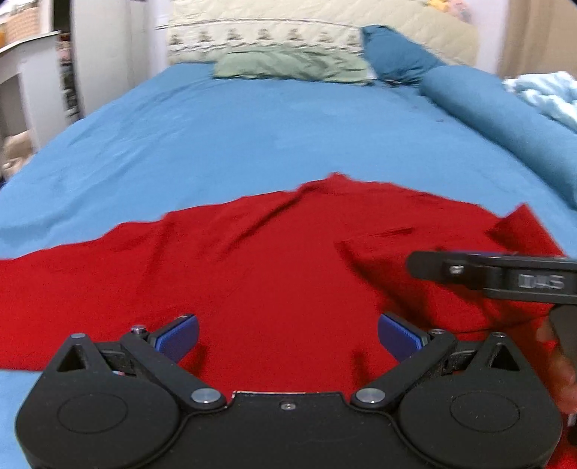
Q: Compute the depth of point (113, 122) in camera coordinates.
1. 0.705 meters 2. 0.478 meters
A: 2
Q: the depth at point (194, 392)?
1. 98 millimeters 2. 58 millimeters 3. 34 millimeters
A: 2
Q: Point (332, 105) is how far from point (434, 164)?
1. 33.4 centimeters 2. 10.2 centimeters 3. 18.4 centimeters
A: 1
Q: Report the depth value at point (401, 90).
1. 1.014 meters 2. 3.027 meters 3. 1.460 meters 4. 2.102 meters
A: 1
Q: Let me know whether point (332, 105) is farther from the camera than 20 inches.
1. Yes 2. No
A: 1
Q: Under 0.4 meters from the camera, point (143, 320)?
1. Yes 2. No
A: 1
